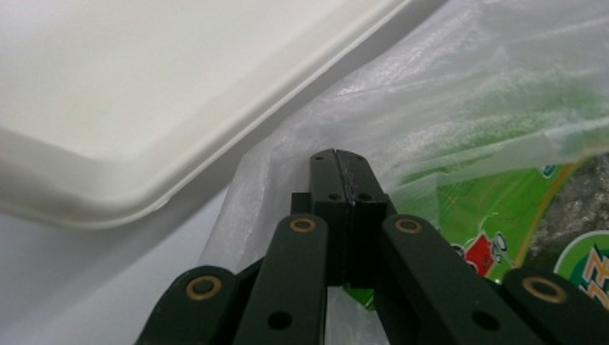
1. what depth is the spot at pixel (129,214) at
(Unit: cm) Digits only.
10.0
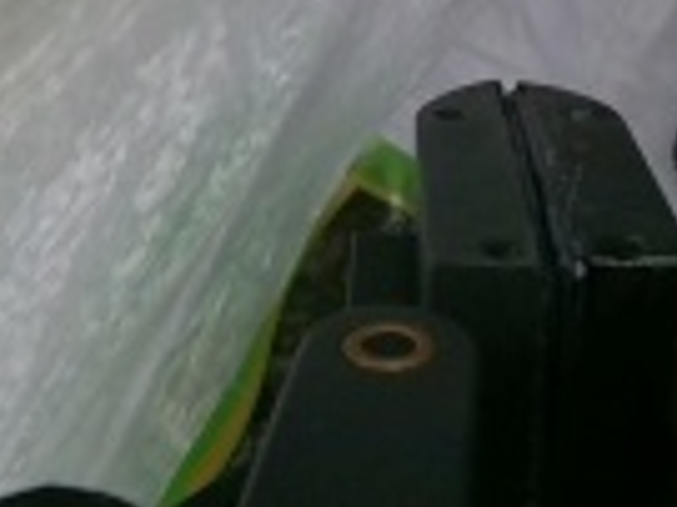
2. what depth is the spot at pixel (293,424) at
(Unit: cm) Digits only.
6.8
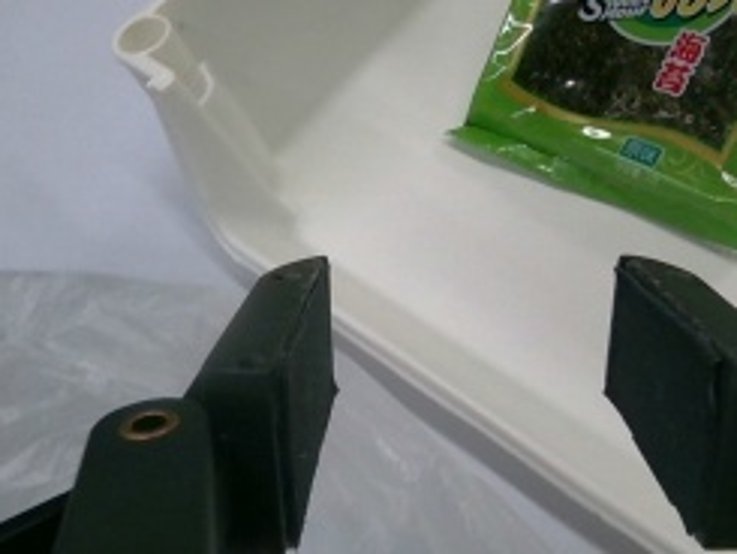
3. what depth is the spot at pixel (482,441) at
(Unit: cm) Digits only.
19.6
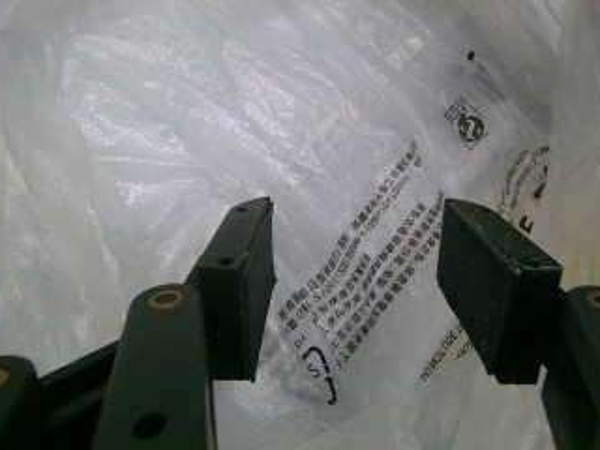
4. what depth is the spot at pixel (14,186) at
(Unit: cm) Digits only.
10.7
